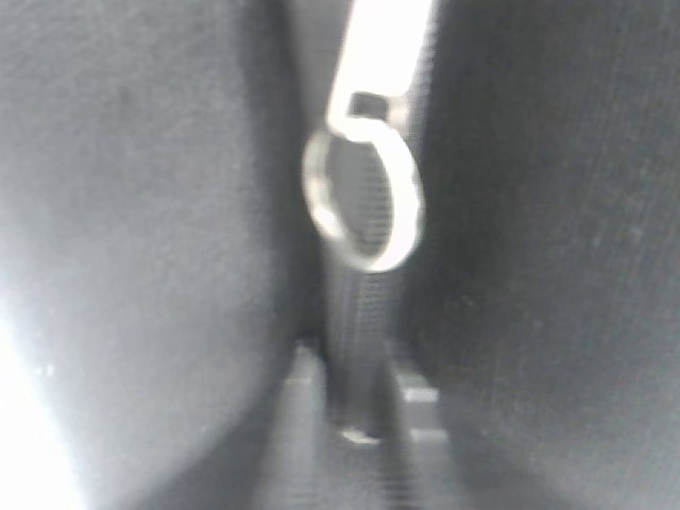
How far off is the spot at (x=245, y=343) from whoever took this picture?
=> 10.9 cm
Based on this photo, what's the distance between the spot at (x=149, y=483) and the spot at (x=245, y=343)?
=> 4.5 cm
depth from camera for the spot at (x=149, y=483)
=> 6.6 cm
